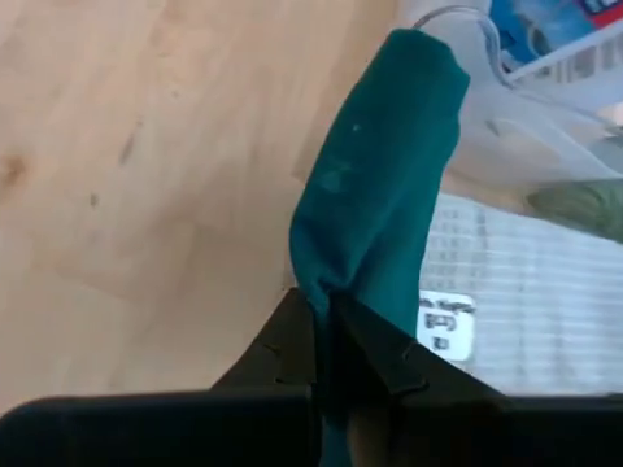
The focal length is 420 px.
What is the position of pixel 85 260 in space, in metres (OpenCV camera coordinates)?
(-0.093, 0.011, 0.166)

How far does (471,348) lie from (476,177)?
0.12 meters

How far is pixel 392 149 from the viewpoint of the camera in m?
0.10

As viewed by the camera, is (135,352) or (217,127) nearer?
(135,352)

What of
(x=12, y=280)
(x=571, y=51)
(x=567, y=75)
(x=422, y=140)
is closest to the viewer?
(x=422, y=140)

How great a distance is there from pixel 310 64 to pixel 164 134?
0.305 feet

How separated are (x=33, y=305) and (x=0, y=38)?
10.5cm

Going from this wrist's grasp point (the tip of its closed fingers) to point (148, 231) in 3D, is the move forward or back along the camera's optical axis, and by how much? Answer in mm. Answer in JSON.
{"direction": "forward", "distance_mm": 71}

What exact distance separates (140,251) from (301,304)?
4.37 inches

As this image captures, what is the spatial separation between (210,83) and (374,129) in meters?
0.12

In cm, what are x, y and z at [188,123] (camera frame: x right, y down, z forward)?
(-5.8, -5.1, 19.3)

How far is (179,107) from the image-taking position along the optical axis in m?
0.19

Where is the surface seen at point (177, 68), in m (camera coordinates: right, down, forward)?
(-0.063, -0.077, 0.192)

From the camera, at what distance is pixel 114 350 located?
0.17 metres

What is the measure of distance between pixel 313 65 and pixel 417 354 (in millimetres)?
197

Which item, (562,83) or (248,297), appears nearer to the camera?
(248,297)

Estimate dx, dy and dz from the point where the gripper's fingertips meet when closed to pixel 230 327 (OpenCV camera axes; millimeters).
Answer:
(-42, 25, 87)

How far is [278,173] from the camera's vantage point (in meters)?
0.22

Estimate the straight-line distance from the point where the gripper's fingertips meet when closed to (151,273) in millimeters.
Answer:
102

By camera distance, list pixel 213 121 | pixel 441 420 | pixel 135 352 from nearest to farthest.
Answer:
pixel 441 420, pixel 135 352, pixel 213 121

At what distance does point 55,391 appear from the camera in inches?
6.19

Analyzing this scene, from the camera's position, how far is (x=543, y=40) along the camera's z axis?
0.23 meters

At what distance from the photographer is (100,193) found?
17.1 centimetres

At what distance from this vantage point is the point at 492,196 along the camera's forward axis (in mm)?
293

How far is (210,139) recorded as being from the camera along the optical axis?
0.20 meters

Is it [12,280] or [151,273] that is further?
[151,273]

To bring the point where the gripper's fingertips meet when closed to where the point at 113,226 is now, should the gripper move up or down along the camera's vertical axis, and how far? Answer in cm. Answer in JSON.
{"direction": "up", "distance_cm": 2.3}
